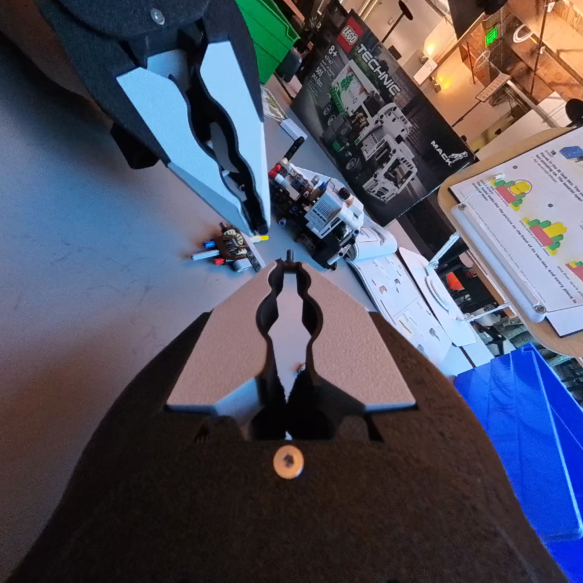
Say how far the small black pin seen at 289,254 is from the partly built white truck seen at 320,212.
I'd say 129 mm.
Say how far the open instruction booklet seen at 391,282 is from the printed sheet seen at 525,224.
I'd say 229 mm.
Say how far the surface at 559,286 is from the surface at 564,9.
I'd say 6899 mm.
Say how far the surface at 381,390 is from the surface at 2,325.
I'd say 156 mm.
